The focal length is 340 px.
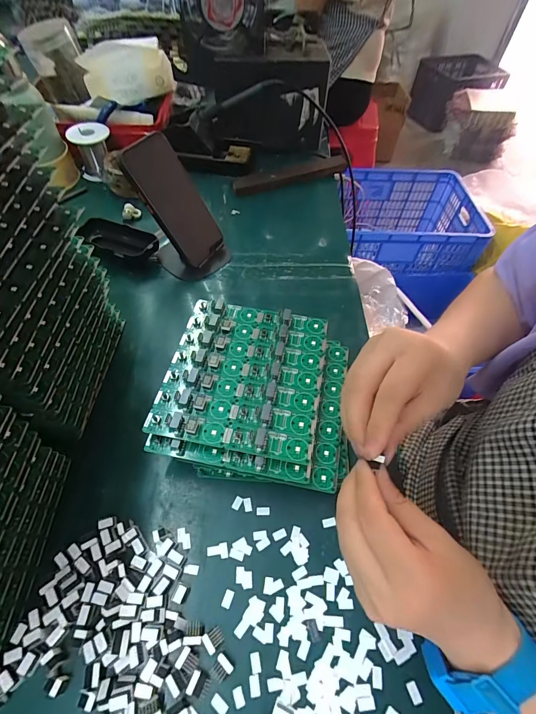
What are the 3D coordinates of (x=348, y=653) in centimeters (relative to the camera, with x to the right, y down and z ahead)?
(5.8, 21.3, 24.5)

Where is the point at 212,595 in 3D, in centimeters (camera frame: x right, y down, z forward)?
(-4.2, 18.3, 26.4)

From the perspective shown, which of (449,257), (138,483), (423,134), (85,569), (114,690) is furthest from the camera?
(423,134)

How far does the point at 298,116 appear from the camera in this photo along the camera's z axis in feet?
1.917

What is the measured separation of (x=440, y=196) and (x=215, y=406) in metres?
1.535

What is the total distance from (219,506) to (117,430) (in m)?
0.126

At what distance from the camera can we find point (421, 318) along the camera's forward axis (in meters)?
1.012

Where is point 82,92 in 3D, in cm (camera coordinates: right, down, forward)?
(-31.0, -44.4, 57.3)

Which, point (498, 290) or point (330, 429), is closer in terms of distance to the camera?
point (330, 429)

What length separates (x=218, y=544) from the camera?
0.929 feet

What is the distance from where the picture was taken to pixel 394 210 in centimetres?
148.2

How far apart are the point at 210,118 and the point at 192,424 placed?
49.8 cm

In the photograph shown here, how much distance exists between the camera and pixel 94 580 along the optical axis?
258mm

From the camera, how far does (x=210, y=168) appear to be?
1.852 feet

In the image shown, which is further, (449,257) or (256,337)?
(449,257)

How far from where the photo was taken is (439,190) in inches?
55.59

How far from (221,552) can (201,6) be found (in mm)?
629

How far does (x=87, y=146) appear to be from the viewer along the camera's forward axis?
1.690 feet

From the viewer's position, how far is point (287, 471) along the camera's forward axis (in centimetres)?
27.7

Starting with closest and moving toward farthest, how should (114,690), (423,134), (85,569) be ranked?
(114,690) < (85,569) < (423,134)

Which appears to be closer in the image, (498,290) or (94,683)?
(94,683)

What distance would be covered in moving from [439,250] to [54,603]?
128.7cm

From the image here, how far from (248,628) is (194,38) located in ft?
2.193
